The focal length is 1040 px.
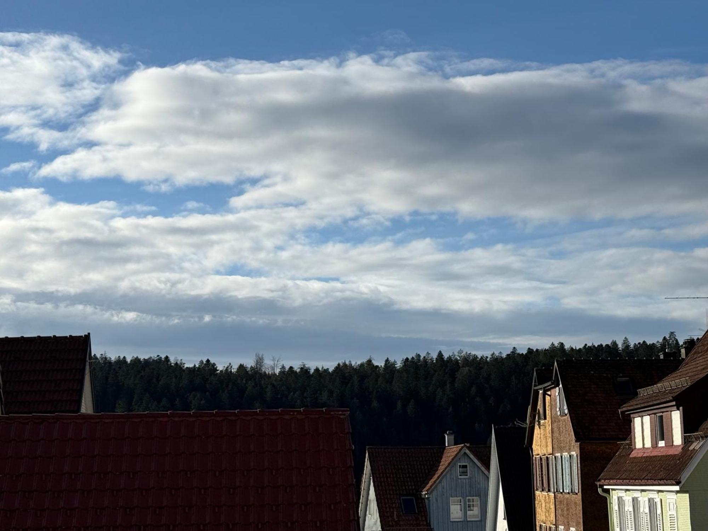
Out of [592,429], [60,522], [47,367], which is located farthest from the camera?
[592,429]

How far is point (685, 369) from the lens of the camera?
4169 centimetres

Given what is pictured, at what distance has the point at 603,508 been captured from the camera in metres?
46.9

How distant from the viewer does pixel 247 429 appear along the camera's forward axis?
15.5 m

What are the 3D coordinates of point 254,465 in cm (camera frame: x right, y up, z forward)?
(-144, -289, 1504)

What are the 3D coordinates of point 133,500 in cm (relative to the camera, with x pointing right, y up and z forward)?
(-312, -332, 1473)

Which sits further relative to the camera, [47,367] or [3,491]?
[47,367]

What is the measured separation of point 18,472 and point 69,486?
81 centimetres

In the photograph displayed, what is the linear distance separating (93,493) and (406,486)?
6269 centimetres

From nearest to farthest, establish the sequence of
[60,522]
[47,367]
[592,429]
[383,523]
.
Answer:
1. [60,522]
2. [47,367]
3. [592,429]
4. [383,523]

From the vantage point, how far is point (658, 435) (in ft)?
131

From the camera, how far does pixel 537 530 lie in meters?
55.0

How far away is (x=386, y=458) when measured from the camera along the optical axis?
3071 inches

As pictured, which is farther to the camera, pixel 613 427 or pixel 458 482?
pixel 458 482

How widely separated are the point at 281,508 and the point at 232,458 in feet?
3.58

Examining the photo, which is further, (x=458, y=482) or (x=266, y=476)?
(x=458, y=482)

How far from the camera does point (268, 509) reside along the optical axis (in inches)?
576

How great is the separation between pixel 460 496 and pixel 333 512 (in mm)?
60367

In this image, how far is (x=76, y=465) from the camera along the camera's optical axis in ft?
49.4

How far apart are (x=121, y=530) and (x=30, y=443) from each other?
6.71 ft

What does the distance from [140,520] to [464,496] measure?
200 feet

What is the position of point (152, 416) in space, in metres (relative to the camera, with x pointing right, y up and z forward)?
(-3.02, -2.27, 15.62)

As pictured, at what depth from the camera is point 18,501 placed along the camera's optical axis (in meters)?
14.7
